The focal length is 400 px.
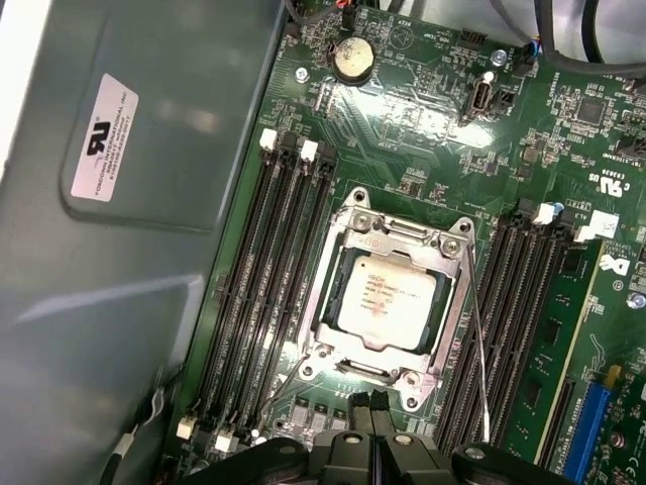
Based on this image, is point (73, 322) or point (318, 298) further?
point (318, 298)

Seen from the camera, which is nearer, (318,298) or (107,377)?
(107,377)

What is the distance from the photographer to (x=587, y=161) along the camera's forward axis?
7.86 inches

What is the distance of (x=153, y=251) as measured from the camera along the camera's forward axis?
0.471 ft

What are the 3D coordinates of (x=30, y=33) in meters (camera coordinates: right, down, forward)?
(-0.045, -0.033, 0.061)

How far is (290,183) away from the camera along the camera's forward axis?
0.204 metres

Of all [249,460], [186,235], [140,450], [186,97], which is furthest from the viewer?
[140,450]

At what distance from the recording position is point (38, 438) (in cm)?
11.2

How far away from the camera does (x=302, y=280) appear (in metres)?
0.206

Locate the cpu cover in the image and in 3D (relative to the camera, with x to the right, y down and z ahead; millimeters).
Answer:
(406,235), at (42, -7, 199)

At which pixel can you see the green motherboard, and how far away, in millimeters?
(404, 121), 204 millimeters

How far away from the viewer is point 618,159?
0.199 metres

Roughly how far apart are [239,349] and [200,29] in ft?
0.477

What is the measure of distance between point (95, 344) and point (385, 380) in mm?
133

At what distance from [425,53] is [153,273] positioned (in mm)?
169

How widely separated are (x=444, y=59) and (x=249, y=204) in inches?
4.90

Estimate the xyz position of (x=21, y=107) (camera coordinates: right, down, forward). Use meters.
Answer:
(-0.046, -0.022, 0.061)

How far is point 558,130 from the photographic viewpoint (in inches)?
7.89

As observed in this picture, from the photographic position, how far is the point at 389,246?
0.197 metres
